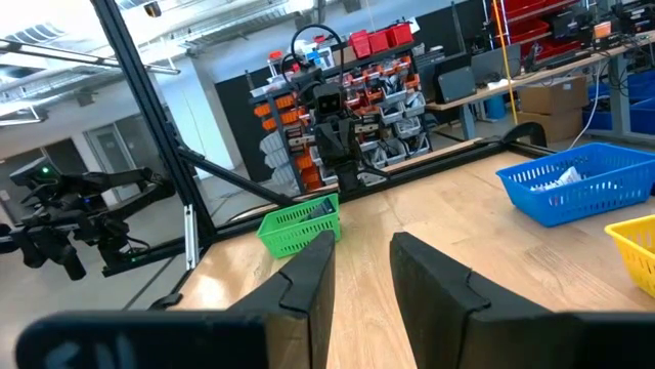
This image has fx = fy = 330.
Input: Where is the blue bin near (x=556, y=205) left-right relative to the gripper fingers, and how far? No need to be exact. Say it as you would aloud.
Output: right by twenty-seven centimetres
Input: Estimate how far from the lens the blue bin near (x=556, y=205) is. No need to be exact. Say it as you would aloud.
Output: forty-one centimetres
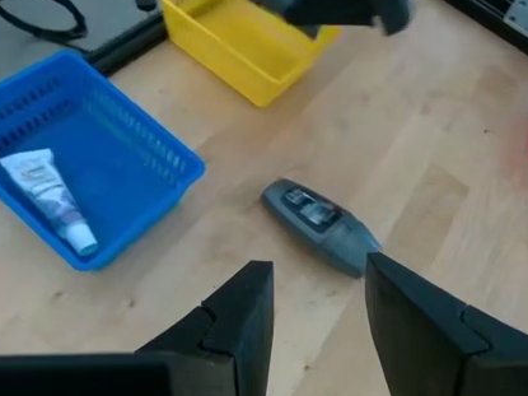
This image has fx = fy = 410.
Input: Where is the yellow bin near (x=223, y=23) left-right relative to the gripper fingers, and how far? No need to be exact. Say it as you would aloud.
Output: left by seven centimetres
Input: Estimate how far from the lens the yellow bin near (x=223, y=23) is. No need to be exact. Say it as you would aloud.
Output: forty-six centimetres
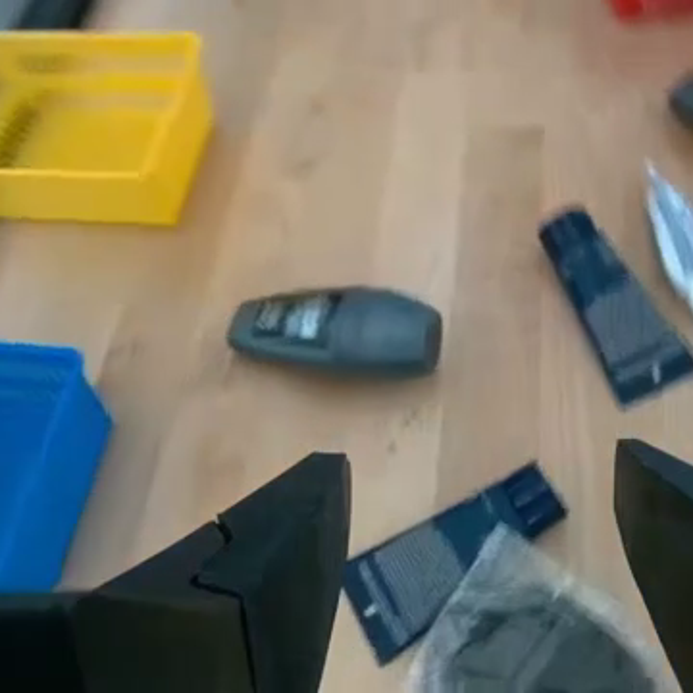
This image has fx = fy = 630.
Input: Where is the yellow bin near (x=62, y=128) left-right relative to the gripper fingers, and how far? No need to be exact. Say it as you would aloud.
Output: left by twenty-six centimetres
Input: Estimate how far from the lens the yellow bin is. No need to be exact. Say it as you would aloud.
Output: forty-two centimetres
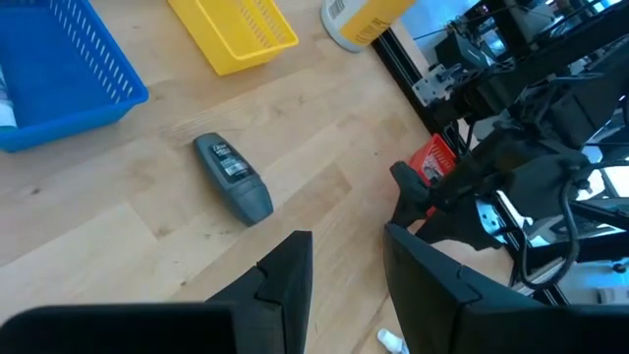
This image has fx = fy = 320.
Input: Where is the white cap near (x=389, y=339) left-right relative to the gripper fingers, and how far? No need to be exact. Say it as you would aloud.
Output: right by eight centimetres
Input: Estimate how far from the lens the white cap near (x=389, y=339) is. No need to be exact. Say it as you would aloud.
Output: thirty-nine centimetres
